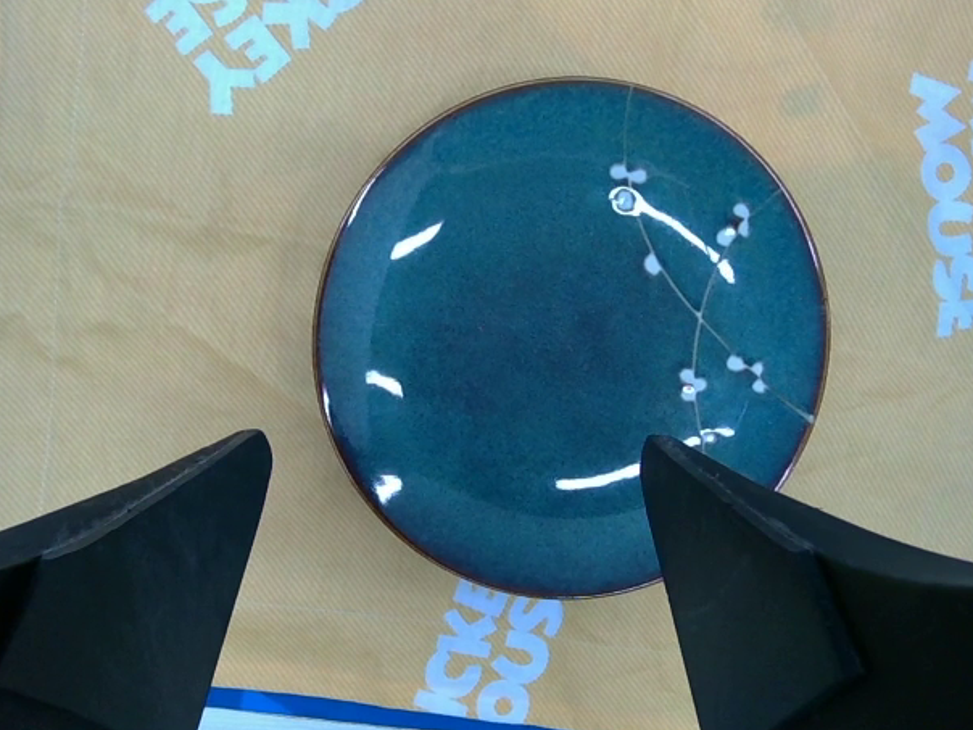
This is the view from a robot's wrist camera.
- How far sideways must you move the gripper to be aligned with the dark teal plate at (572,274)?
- 0.046 metres right
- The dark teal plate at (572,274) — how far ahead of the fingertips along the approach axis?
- approximately 0.125 metres
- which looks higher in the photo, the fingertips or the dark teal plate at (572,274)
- the dark teal plate at (572,274)
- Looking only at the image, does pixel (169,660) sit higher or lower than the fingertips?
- lower
